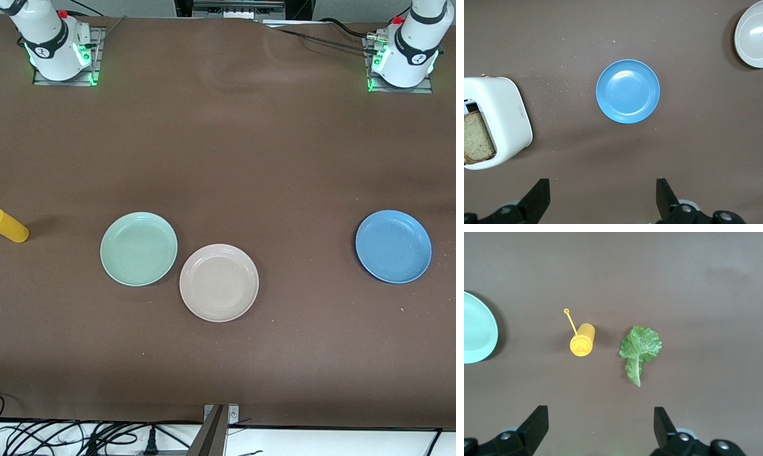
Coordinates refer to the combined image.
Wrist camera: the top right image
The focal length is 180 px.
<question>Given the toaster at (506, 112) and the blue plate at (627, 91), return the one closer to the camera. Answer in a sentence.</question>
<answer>Between the toaster at (506, 112) and the blue plate at (627, 91), the one more in the foreground is the toaster.</answer>
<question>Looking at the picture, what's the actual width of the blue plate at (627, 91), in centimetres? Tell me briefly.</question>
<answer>In reality, the blue plate at (627, 91) is 19.8 cm wide.</answer>
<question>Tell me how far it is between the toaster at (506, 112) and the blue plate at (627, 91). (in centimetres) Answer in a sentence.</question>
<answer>The Euclidean distance from the toaster at (506, 112) to the blue plate at (627, 91) measures 34.6 cm.</answer>
